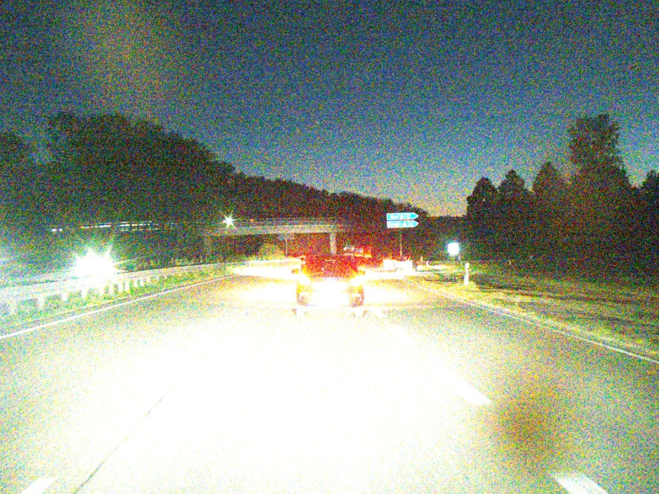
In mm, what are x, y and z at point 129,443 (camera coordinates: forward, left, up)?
(6781, 1624, -1515)

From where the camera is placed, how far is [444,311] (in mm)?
23251

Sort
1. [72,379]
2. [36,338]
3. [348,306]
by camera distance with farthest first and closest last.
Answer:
[348,306] → [36,338] → [72,379]

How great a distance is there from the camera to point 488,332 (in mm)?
17096

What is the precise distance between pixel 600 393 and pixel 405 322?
982 cm

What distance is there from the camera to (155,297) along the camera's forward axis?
1092 inches

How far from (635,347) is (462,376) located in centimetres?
496

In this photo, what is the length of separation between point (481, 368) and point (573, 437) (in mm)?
4327

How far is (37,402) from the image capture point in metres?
8.58

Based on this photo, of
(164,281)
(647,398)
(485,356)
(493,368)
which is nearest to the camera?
(647,398)

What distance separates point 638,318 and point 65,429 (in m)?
16.5

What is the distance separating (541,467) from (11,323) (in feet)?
45.2

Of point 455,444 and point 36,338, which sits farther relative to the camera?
point 36,338

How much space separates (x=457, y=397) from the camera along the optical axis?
30.3ft

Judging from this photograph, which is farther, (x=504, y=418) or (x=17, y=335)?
(x=17, y=335)

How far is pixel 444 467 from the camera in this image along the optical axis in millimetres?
6217

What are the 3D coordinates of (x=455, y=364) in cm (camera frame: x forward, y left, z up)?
(1202, -179, -160)

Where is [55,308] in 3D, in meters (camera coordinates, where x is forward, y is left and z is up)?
(21.93, 7.20, -1.54)

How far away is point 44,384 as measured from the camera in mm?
9699

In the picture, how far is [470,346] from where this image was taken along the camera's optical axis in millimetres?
14490

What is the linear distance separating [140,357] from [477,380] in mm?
4862

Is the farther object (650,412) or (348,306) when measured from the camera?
(348,306)

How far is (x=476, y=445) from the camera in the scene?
6936mm
